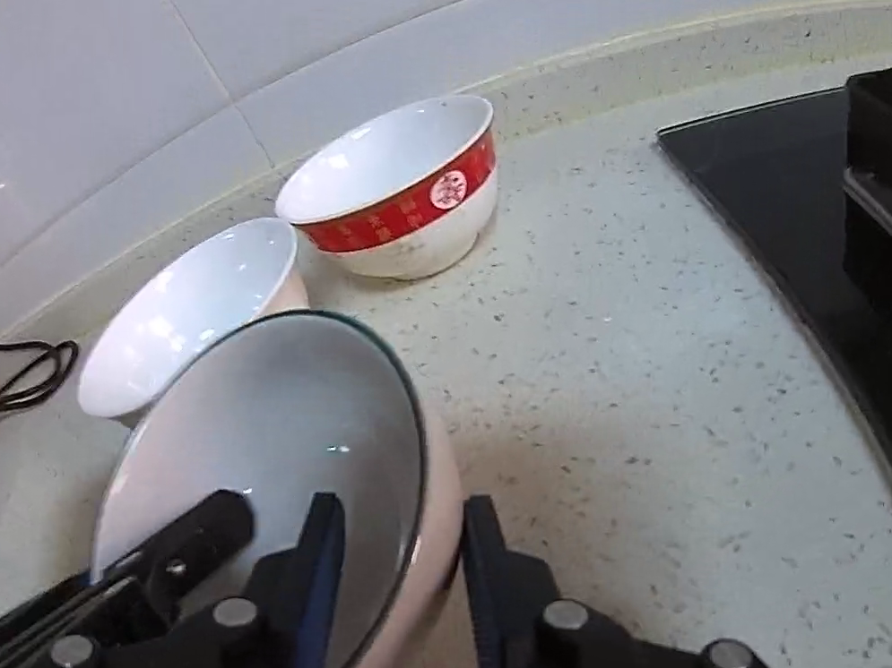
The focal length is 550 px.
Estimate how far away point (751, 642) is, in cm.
8.8
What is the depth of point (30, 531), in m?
0.232
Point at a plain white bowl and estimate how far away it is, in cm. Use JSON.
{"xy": [238, 274], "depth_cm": 23.2}
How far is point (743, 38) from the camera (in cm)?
22.5
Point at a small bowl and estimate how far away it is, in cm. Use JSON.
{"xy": [397, 198], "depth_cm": 18.7}
